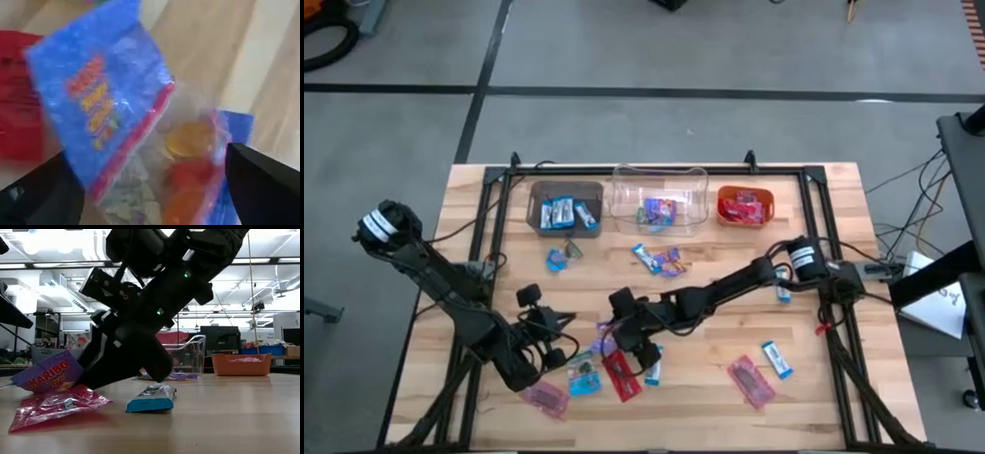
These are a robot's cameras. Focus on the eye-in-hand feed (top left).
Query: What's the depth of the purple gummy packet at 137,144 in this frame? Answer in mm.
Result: 102
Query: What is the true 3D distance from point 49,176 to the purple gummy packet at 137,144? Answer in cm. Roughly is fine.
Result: 3
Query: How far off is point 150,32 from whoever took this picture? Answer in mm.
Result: 144
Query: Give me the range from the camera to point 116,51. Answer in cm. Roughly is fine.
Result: 10
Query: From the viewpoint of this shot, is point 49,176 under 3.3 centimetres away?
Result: No
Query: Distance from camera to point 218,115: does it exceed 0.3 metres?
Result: No
